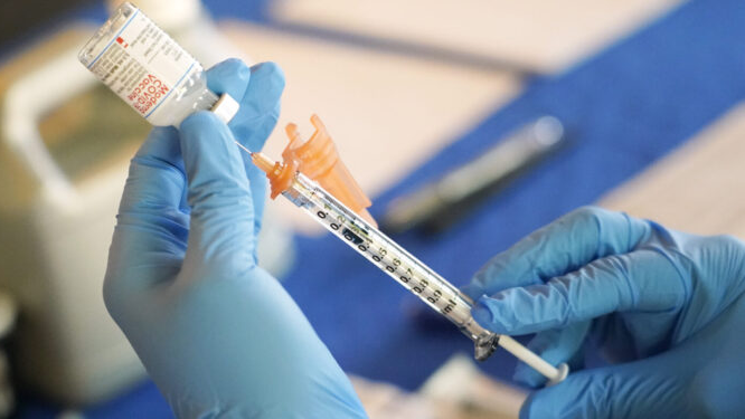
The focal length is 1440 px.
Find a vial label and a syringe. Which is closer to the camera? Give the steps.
Vial label: pixel (142, 64), depth ~ 43.2 cm
Syringe: pixel (397, 265), depth ~ 47.7 cm
Comparison: 43.2 < 47.7
Answer: vial label
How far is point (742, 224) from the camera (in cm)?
64.1
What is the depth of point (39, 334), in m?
0.682
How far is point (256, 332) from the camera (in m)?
0.435
